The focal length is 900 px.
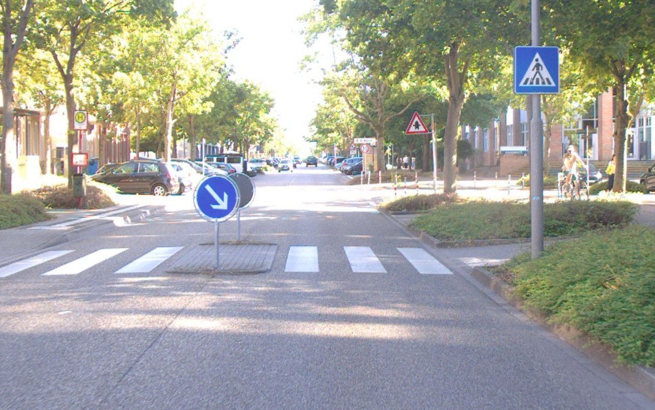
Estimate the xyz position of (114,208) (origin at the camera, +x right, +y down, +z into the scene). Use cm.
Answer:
(-685, 11, 2960)

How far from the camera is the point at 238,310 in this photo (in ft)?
32.0

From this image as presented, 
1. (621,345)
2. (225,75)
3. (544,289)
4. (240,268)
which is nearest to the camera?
(621,345)

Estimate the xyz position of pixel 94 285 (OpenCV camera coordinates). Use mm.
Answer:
(-2983, 983, 11840)

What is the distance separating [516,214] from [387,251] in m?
3.58

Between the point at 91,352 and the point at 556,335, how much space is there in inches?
166

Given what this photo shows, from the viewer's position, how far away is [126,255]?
51.6 ft

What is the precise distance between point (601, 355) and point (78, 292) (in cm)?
654

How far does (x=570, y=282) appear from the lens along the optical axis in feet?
29.1

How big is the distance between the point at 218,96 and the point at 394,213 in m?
32.5

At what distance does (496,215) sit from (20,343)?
41.9 ft

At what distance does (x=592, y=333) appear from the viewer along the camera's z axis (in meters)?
7.77

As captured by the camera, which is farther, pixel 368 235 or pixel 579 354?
pixel 368 235

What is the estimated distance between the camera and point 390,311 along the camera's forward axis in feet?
31.9

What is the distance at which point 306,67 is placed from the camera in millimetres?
54921

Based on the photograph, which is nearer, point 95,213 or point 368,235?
point 368,235

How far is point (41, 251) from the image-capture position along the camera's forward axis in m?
17.2

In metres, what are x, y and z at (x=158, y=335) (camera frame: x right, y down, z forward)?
(-1.49, 1.10, 8.15)

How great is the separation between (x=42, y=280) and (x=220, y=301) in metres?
3.69

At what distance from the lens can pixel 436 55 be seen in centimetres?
2774

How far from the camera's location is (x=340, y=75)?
53819mm

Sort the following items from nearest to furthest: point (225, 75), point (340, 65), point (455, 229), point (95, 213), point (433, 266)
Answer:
1. point (433, 266)
2. point (455, 229)
3. point (95, 213)
4. point (225, 75)
5. point (340, 65)

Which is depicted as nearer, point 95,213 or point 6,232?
point 6,232
